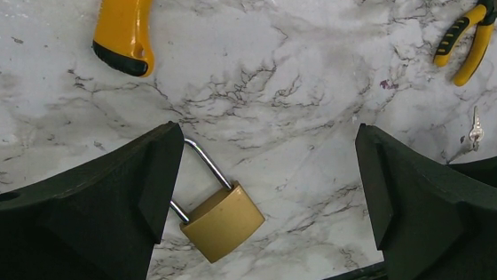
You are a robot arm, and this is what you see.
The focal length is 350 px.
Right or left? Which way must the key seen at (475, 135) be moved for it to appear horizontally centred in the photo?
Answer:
Left.
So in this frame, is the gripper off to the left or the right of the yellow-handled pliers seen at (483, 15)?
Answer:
Left.
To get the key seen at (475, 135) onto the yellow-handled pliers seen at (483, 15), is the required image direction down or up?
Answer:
Up.
